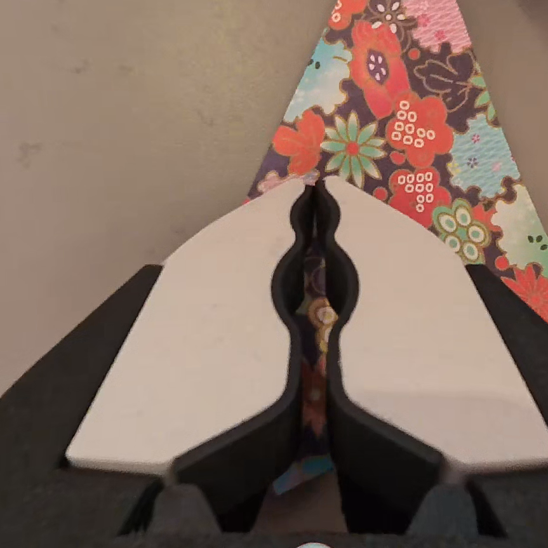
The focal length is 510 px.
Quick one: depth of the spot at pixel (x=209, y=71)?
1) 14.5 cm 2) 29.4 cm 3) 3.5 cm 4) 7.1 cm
1
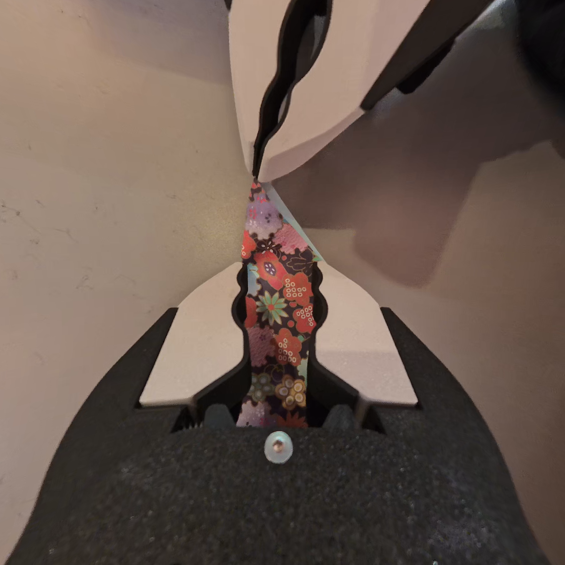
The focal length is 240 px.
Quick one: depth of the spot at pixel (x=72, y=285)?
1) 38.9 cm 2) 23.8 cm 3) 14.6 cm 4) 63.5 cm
3
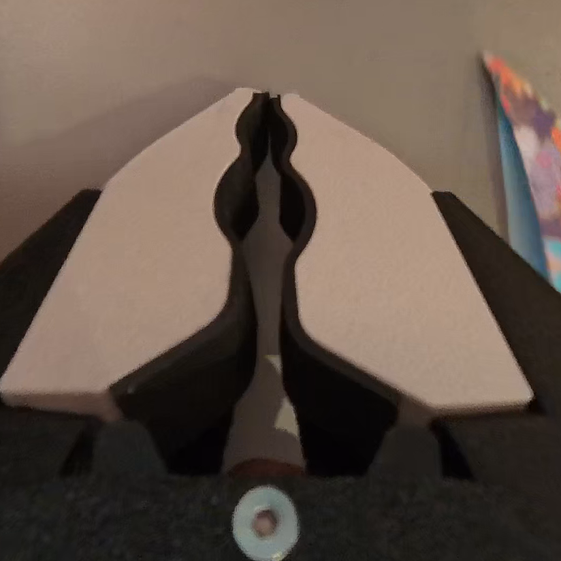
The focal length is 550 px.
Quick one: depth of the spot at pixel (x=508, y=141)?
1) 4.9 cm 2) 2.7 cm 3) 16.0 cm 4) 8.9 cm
3
